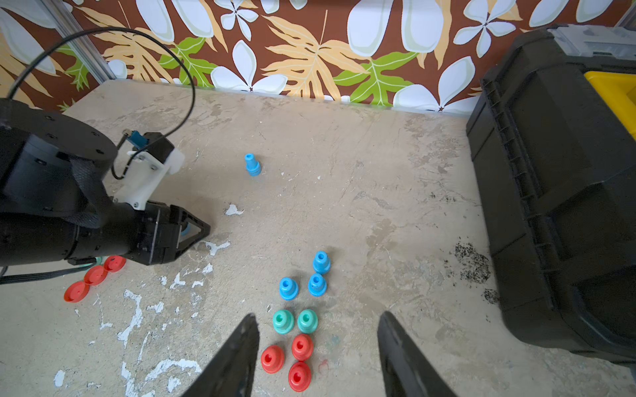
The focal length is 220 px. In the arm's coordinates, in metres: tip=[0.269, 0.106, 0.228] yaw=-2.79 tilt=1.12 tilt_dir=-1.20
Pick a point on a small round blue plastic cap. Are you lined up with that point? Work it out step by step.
Small round blue plastic cap: at (252, 166)
Where the gripper would land if lowered straight down: (325, 360)
Error right in the picture ≈ -0.130 m
Error up in the picture ≈ 0.280 m
Picture right, in the arm's axes = (cos(yaw), sin(yaw)) = (cos(-2.79), sin(-2.79)) = (-0.939, -0.344)
Picture up, in the arm's axes = (-sin(yaw), cos(yaw)) = (0.344, -0.939)
Move = error right * picture right + error up * picture up = -0.130 * (-0.939, -0.344) + 0.280 * (0.344, -0.939) = (0.218, -0.218) m
Target = tip + move = (0.269, 0.106) + (0.218, -0.218) = (0.487, -0.112) m
Length of the move = sqrt(0.218^2 + (-0.218)^2) = 0.308 m
Lined up (within 0.02 m)? 0.308 >= 0.02, so no
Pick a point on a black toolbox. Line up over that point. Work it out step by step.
Black toolbox: at (553, 148)
Where the gripper would land if lowered straight down: (325, 360)
Error right in the picture ≈ 0.262 m
Error up in the picture ≈ 0.178 m
Picture right, in the arm's axes = (cos(yaw), sin(yaw)) = (cos(-2.79), sin(-2.79)) = (-0.939, -0.344)
Picture up, in the arm's axes = (-sin(yaw), cos(yaw)) = (0.344, -0.939)
Move = error right * picture right + error up * picture up = 0.262 * (-0.939, -0.344) + 0.178 * (0.344, -0.939) = (-0.185, -0.257) m
Target = tip + move = (0.269, 0.106) + (-0.185, -0.257) = (0.084, -0.151) m
Length of the move = sqrt((-0.185)^2 + (-0.257)^2) = 0.317 m
Already lined up (within 0.02 m)? 0.317 >= 0.02, so no
